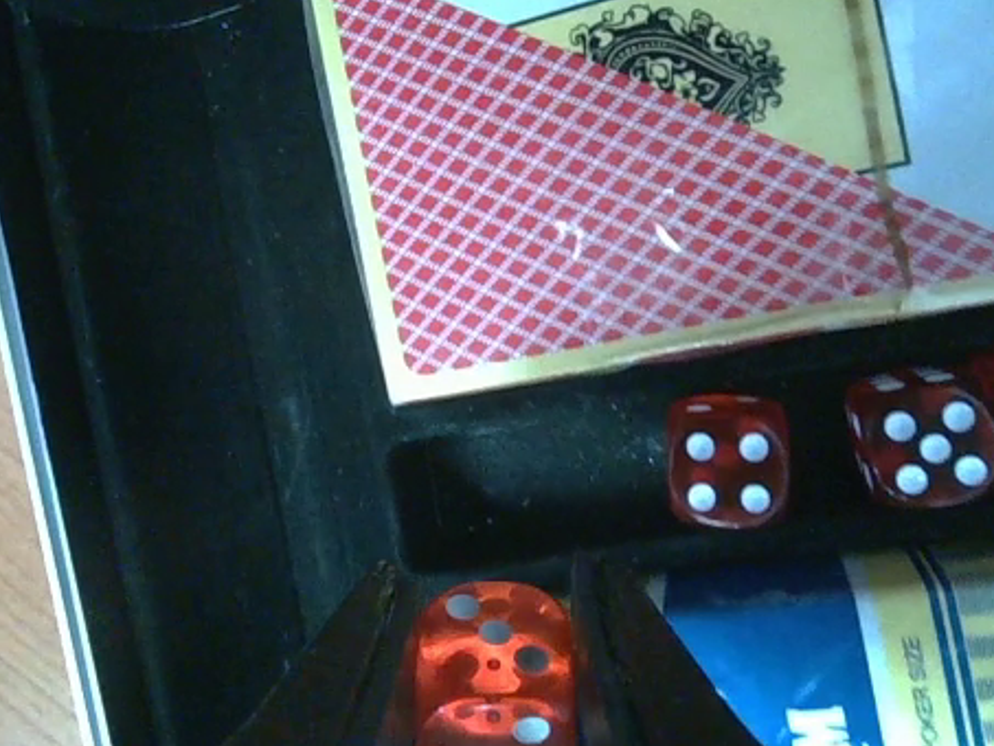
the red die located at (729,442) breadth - 15 millimeters
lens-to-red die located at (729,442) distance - 114 millimeters
